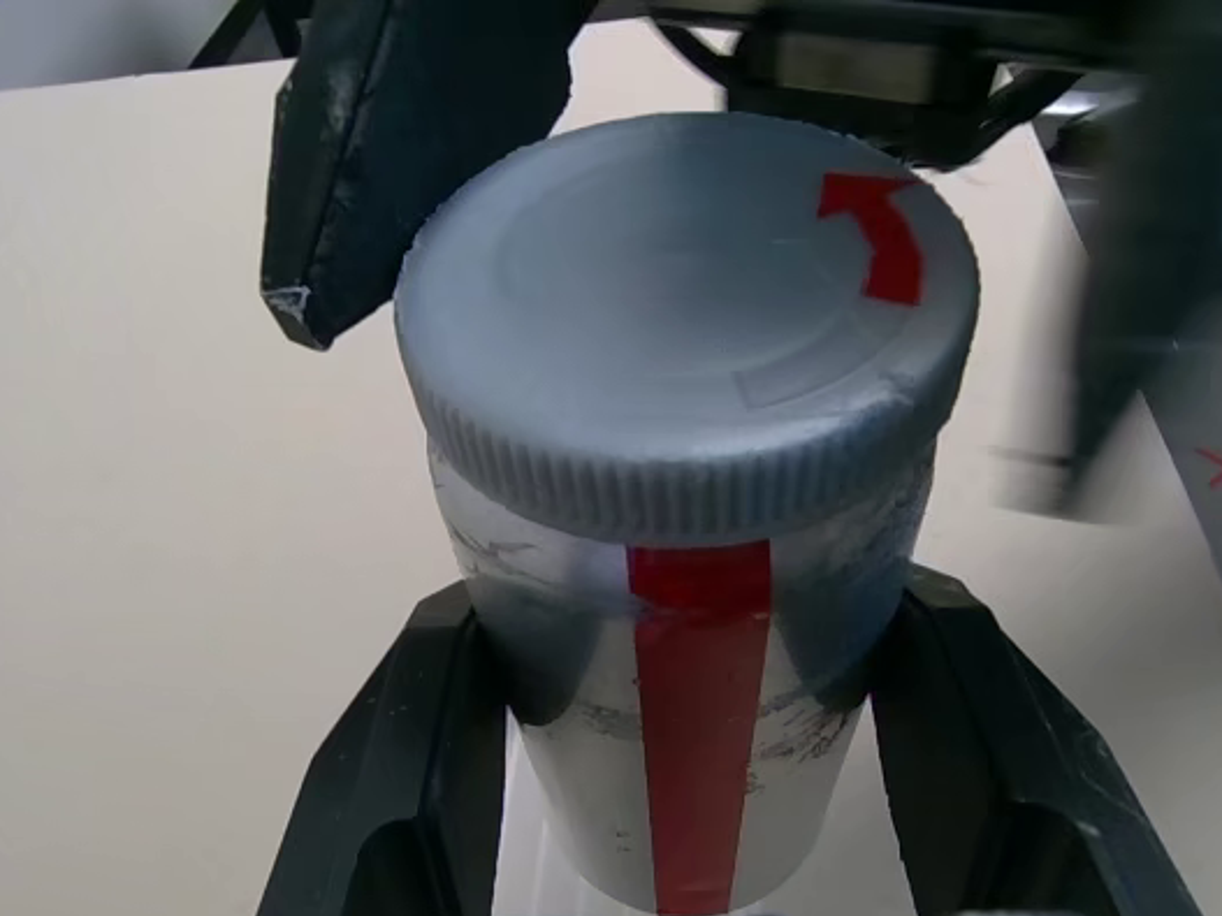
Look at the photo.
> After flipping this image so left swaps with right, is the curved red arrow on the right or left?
Left
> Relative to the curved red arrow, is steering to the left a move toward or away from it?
Away from
